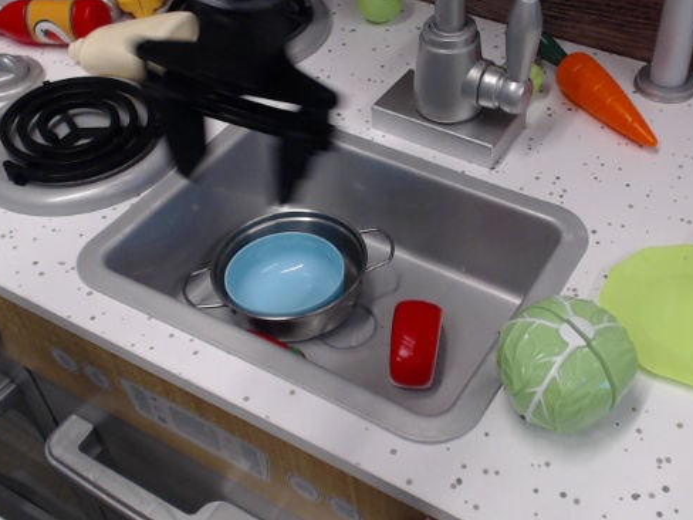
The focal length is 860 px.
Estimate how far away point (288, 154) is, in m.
0.42
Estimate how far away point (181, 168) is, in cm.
44.5
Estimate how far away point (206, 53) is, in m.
0.39
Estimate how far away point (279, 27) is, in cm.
40.7
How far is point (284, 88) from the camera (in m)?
0.41
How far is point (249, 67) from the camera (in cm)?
39.4
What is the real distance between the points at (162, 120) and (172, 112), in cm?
0.8
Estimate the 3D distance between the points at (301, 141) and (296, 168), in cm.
1.8
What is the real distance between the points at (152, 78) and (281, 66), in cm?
6.4
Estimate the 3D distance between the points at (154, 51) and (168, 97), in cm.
2.2
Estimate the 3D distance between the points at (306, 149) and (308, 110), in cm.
1.9
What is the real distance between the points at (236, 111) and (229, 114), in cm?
0.5
